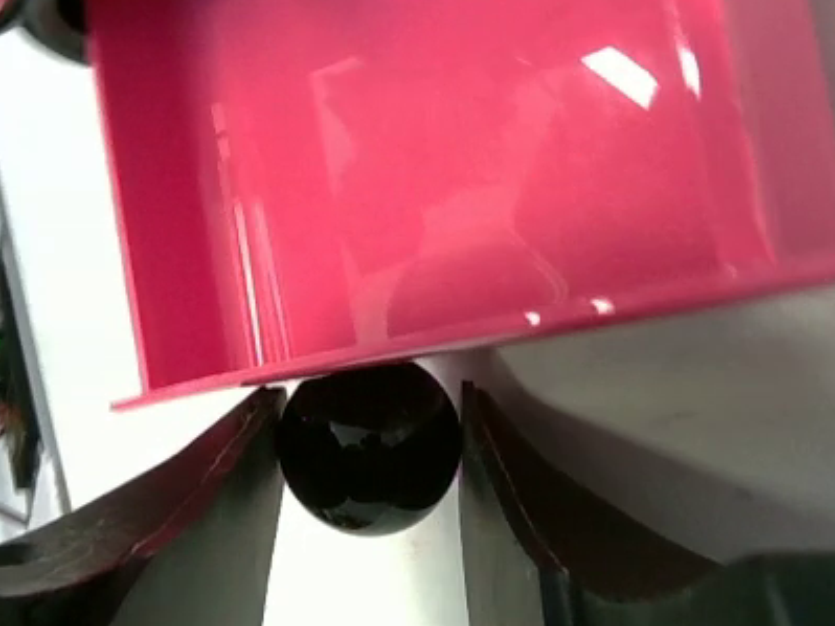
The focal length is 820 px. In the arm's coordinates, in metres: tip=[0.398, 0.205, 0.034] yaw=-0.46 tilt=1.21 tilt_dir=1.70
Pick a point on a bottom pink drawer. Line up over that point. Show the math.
Bottom pink drawer: at (450, 95)
Where the gripper would land: (445, 402)
Offset right in the image ≈ 0.015 m
Offset up in the image ≈ 0.055 m
Image right, in the arm's axes = (cos(yaw), sin(yaw)) = (cos(-0.46), sin(-0.46)) = (0.896, -0.444)
Image up, in the arm's axes = (-sin(yaw), cos(yaw)) = (0.444, 0.896)
Move = offset right * image right + offset up * image up = 0.015 * (0.896, -0.444) + 0.055 * (0.444, 0.896) = (0.038, 0.043) m
Goal = tip + move = (0.398, 0.205) + (0.038, 0.043) = (0.436, 0.248) m
Length of the move = sqrt(0.038^2 + 0.043^2) = 0.057 m
Lined up to begin with (within 0.02 m)? 0.057 >= 0.02, so no
